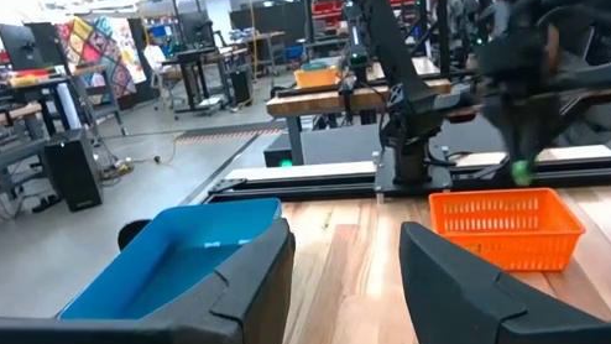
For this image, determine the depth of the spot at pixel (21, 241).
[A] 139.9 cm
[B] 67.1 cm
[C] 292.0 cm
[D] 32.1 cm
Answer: C
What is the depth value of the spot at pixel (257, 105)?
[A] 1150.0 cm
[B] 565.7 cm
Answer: B
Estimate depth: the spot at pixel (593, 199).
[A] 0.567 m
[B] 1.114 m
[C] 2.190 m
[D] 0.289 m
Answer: A
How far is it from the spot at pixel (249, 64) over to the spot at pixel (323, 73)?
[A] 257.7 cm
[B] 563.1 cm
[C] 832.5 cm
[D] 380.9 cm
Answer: D
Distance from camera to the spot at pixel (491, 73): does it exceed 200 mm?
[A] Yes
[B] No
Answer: A
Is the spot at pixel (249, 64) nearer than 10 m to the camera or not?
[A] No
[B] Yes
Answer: B
